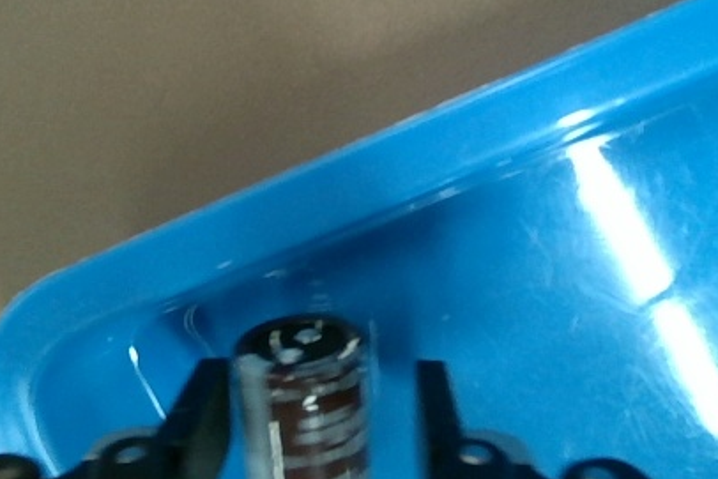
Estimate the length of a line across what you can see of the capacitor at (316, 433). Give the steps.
Actual size: about 2.7 cm
Edge pixels: (245, 441), (366, 429)
Apparent size = sqrt((366 - 245)^2 + (441 - 429)^2) = 122 px
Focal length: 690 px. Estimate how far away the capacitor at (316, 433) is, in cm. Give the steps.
Distance from the camera = focal length * actual size / apparent size = 690 * 2.7 / 122 = 15.3 cm
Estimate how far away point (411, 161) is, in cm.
12.5
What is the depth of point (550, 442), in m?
0.171
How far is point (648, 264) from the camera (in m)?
0.159
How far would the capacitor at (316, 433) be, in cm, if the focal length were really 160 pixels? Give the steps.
Distance from the camera = focal length * actual size / apparent size = 160 * 2.7 / 122 = 3.5 cm
